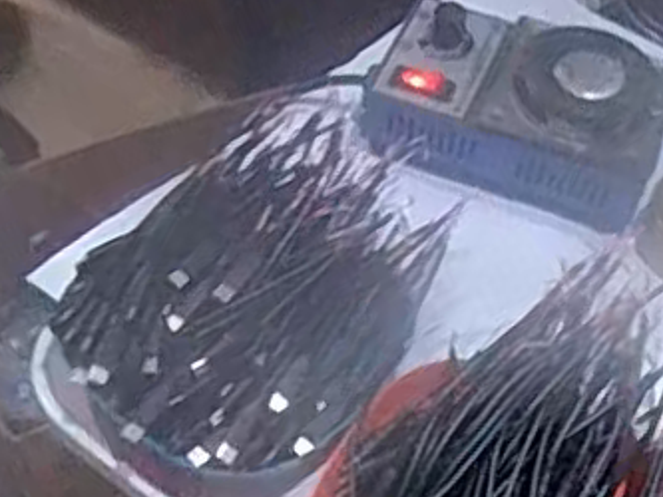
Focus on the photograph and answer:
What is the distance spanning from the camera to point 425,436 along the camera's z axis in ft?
1.460

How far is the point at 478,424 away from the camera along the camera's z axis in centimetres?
44.2

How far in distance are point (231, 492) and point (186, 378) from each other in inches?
2.00

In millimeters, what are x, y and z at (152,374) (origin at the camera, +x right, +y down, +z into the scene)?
(-74, 53, 469)

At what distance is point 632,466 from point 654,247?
14.9cm

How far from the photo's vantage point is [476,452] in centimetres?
43.6

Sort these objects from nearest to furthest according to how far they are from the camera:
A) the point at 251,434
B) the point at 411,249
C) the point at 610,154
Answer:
1. the point at 251,434
2. the point at 411,249
3. the point at 610,154

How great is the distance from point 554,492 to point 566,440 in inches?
0.86

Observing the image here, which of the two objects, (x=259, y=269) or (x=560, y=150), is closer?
(x=259, y=269)

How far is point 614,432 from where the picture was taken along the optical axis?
449 mm

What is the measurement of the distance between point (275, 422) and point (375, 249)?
96 mm

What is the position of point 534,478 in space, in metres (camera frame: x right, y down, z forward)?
(0.079, 0.089, 0.431)

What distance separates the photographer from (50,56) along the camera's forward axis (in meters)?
1.417

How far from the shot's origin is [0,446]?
80.5 centimetres

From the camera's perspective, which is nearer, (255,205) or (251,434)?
(251,434)

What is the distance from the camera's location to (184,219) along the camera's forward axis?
51.0 centimetres

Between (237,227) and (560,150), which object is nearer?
(237,227)

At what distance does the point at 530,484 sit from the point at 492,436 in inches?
0.92

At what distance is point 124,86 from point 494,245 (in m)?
0.966

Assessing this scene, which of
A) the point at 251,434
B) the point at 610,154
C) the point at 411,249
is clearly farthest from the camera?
the point at 610,154

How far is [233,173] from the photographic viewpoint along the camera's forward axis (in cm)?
53.1

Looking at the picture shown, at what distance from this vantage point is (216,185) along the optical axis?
52.4 centimetres

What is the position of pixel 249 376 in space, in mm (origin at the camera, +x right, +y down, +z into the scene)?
(-34, 55, 477)
